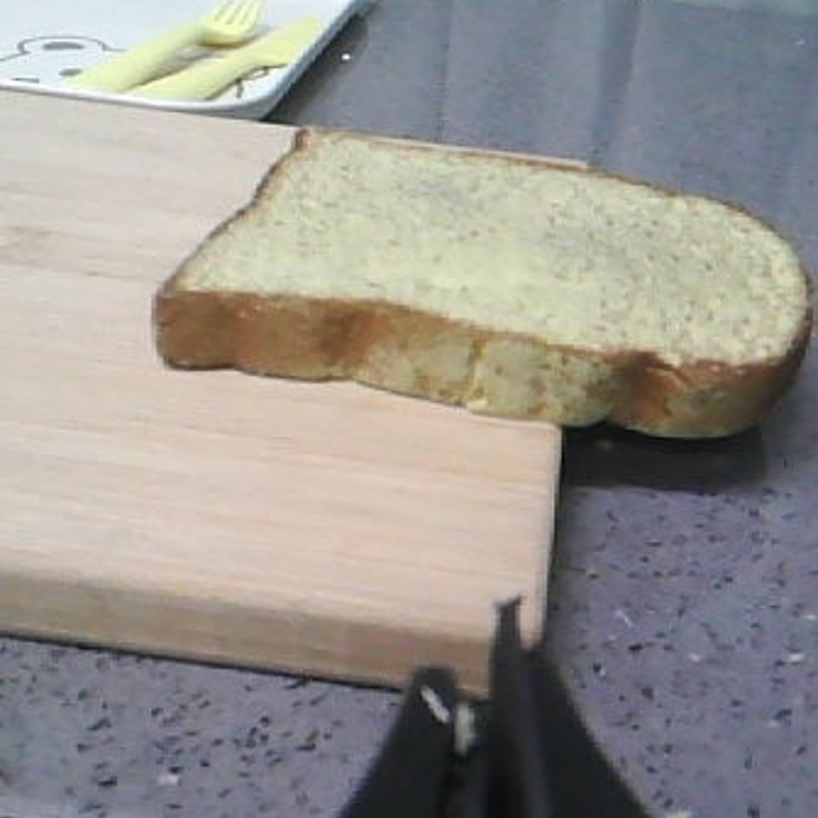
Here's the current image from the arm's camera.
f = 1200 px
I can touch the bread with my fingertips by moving 5mm right, 4mm up and 172mm forward.
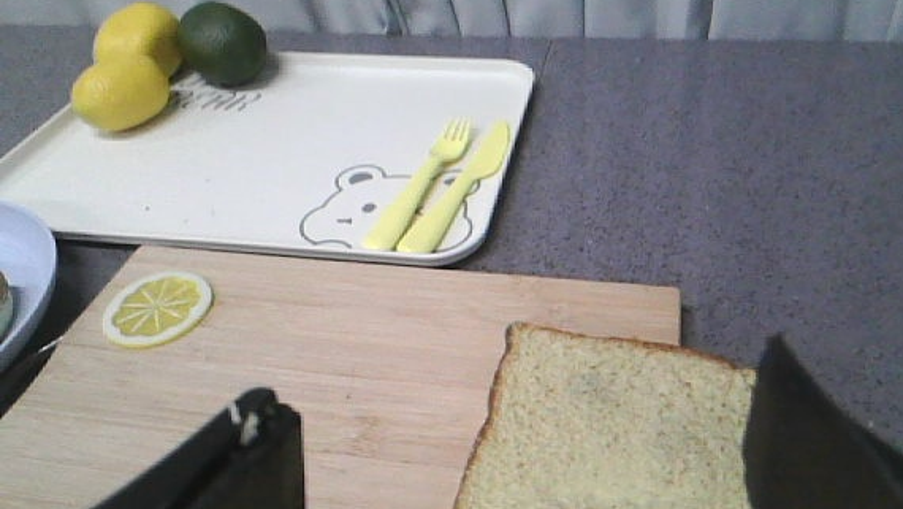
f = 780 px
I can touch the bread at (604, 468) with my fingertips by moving 39mm right, 140mm down and 174mm forward.
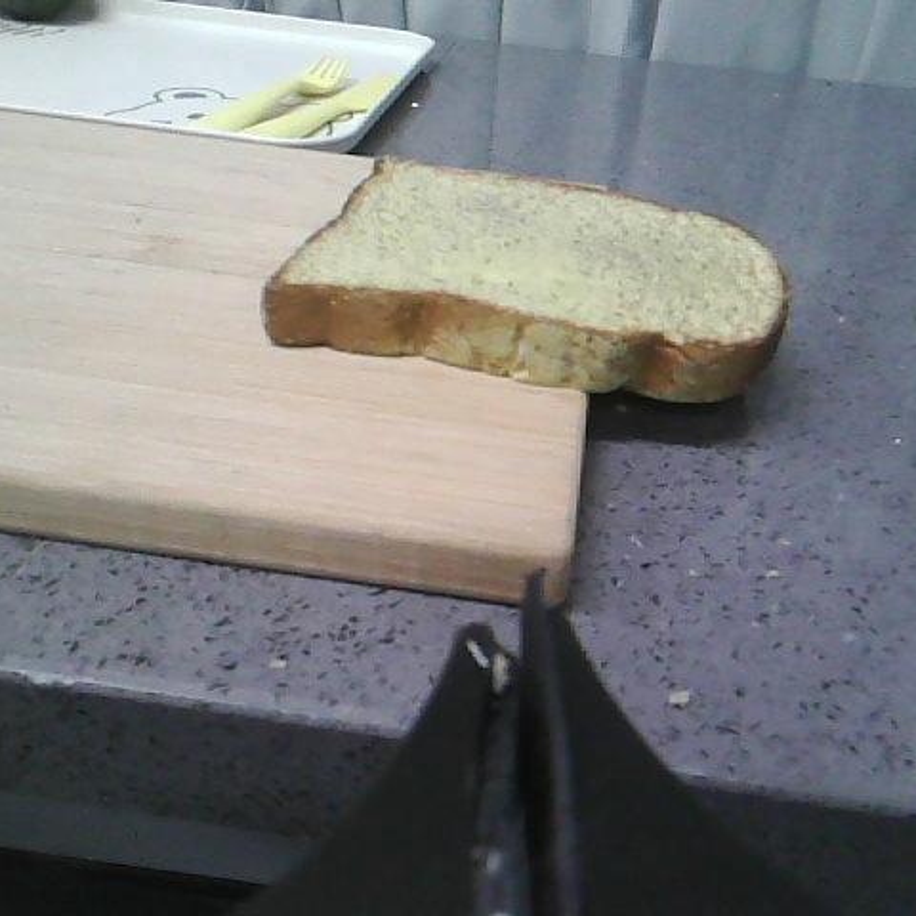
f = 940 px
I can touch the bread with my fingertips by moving 8mm right, 17mm up and 174mm forward.
